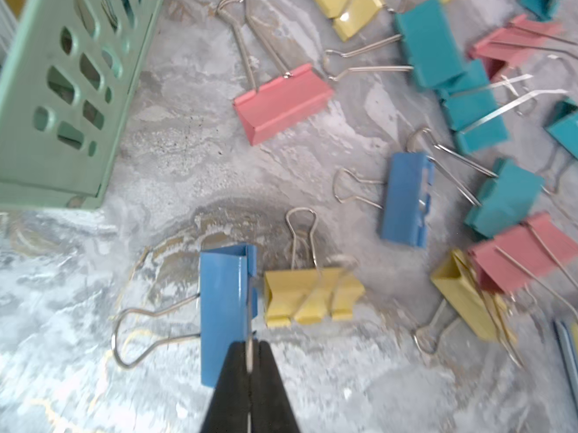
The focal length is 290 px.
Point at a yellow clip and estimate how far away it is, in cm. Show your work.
Pixel: (290, 285)
Edges: (266, 299), (363, 294)
Span in the image = sqrt((363 - 266)^2 + (299 - 294)^2) = 97 px
Physical span ≈ 5.5 cm
Depth = focal length * physical span / span in the image = 290 * 5.5 / 97 = 16.4 cm
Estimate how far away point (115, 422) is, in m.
0.150
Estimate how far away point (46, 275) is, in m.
0.149
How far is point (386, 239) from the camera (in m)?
0.175
